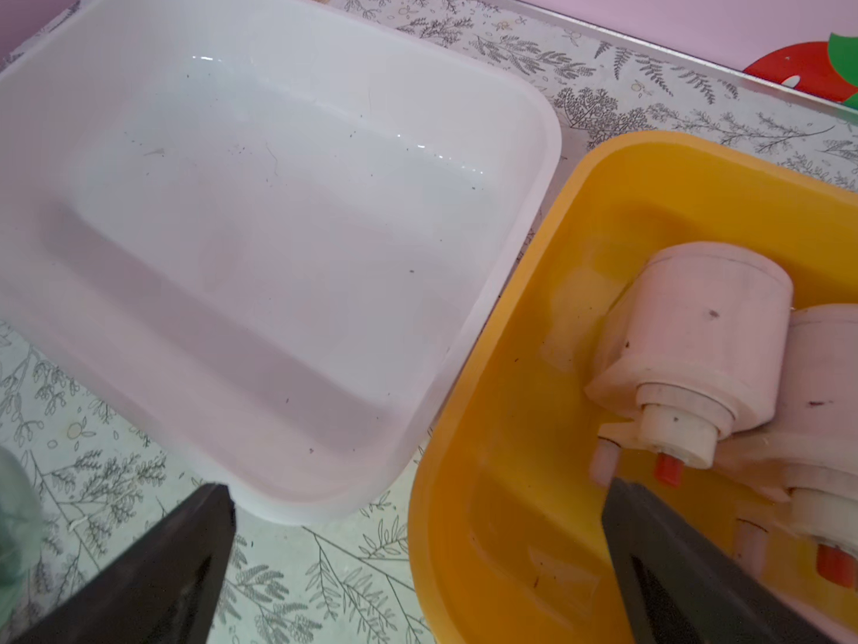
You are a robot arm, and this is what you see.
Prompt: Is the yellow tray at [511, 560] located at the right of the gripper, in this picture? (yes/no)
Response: Yes

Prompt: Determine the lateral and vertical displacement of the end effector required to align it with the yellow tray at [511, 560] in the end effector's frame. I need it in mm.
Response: In the tool frame, pointing the fingers straight at the yellow tray at [511, 560] calls for a shift of 47 mm right and 116 mm down.

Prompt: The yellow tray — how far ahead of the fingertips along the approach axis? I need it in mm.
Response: Measured along the approach axis, the fingertips are short of the yellow tray by 58 mm.

